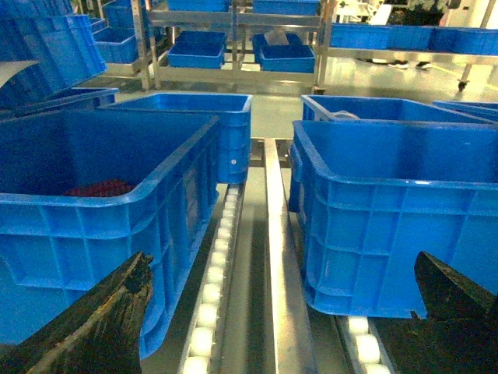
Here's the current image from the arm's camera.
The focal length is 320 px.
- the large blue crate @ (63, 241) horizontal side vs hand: left
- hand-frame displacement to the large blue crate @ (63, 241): 158mm to the left, then 86mm down, then 117mm forward
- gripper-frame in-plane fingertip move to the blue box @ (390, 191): 116mm to the right, then 76mm down
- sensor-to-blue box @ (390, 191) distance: 291mm
